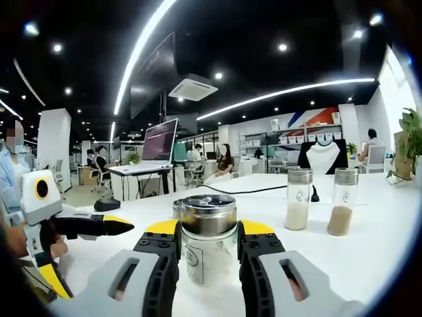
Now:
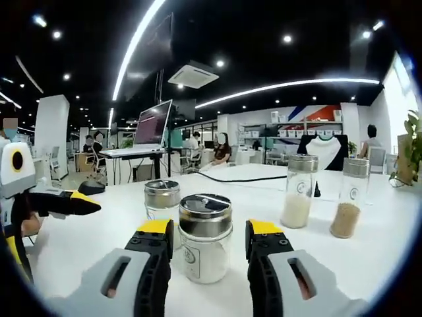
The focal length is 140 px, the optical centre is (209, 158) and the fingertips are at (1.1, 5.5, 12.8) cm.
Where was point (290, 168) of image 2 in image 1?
[289, 180]
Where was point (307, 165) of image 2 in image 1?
[303, 178]
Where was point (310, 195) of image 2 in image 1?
[308, 201]
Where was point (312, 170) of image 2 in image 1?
[308, 181]
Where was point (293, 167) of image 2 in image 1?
[292, 180]
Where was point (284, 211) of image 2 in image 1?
[286, 217]
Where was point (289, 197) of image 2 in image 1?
[290, 205]
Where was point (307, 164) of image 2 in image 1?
[303, 177]
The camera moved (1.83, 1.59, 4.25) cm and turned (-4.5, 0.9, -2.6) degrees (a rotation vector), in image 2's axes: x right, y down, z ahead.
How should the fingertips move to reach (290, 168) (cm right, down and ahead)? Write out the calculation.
Match in image 1: (289, 180)
Lens distortion: too large to triangulate
Depth ≈ 19.2 cm
Right of the camera ≈ 12.6 cm
Down from the camera ≈ 1.5 cm
Offset = (right, down, depth) - fingertips = (12.6, 1.5, 19.2) - (1.1, 5.5, 12.8) = (11.5, -4.0, 6.4) cm
Is that point where the fingertips would close? no
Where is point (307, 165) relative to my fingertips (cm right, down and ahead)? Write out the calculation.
Match in image 1: (303, 178)
Lens distortion: too large to triangulate
Depth ≈ 17.0 cm
Right of the camera ≈ 14.4 cm
Down from the camera ≈ 1.0 cm
Offset = (right, down, depth) - fingertips = (14.4, 1.0, 17.0) - (1.1, 5.5, 12.8) = (13.3, -4.5, 4.2) cm
Is that point where the fingertips would close? no
